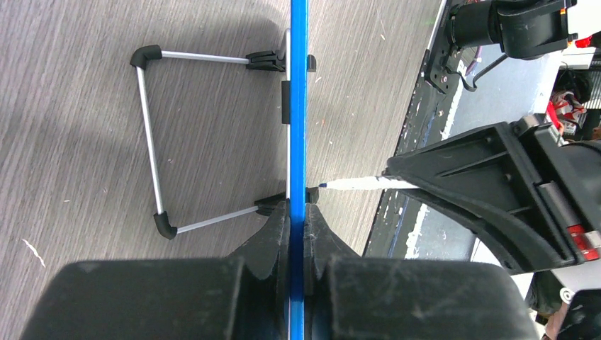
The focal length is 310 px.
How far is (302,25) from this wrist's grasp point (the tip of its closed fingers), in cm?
8.2

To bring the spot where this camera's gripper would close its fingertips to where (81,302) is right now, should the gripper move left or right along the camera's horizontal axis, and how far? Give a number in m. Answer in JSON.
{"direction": "left", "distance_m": 0.020}

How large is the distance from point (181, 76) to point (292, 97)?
0.19 m

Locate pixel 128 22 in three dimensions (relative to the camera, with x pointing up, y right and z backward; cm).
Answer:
(11.3, -12.9, -22.9)

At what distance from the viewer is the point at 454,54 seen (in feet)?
1.62

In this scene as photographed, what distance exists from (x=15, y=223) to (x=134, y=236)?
0.08 metres

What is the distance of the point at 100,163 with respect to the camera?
0.769 ft

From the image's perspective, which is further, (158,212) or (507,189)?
(158,212)

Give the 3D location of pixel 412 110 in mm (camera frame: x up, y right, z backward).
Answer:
(93, 170, -465)

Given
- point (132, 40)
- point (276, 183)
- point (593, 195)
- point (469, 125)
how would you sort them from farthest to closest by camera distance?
point (469, 125), point (276, 183), point (132, 40), point (593, 195)

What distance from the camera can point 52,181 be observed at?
0.22 meters

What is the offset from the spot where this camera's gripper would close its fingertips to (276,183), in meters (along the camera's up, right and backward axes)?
(0.005, -0.023, -0.189)

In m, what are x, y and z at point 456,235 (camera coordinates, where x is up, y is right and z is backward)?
(-0.131, 0.321, -0.628)

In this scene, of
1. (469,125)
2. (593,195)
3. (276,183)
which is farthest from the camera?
(469,125)

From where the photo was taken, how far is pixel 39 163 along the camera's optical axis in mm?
212

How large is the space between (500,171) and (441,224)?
40.4 cm

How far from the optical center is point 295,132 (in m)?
0.11

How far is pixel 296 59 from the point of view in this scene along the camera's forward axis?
0.333ft

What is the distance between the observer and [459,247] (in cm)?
65.1

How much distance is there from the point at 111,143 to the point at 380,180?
0.21 meters

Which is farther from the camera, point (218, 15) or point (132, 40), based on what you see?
point (218, 15)

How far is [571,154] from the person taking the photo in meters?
0.21

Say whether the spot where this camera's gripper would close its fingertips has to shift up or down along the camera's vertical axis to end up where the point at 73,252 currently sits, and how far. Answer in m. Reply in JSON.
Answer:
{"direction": "down", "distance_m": 0.044}

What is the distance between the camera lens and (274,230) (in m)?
0.10

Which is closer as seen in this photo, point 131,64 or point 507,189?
point 507,189

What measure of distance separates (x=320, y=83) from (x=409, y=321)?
1.116ft

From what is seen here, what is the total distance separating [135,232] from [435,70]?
46.1 centimetres
